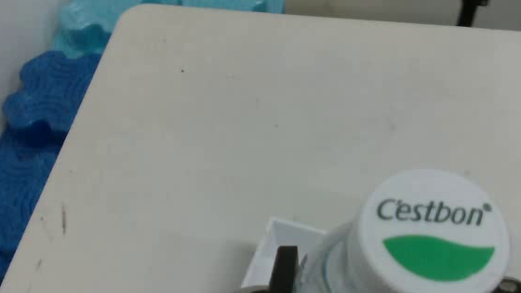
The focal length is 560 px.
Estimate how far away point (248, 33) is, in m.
0.612
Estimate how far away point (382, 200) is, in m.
0.134
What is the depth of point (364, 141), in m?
0.525
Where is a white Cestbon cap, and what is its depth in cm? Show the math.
Pixel: (429, 246)
Edges: (362, 209), (494, 287)
Size in pixels = √((494 − 362)² + (287 − 209)²) = 153 px
Real size ≈ 3.3 cm
Depth = focal length × real size / size in pixels = 560 × 3.3 / 153 = 12.1 cm
